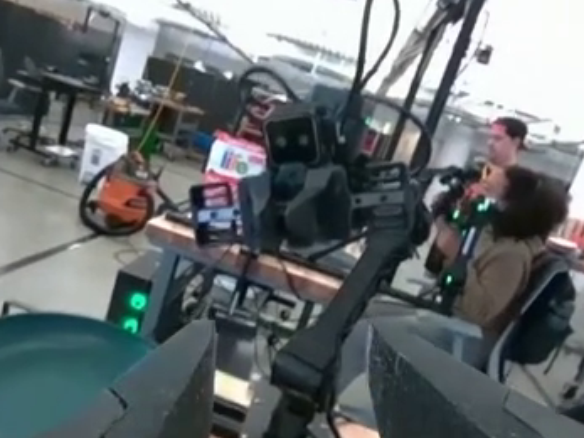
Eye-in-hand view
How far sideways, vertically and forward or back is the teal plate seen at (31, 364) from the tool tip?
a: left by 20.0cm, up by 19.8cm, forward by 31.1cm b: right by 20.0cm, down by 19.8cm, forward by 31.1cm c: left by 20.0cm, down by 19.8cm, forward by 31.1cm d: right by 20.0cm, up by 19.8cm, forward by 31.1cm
c
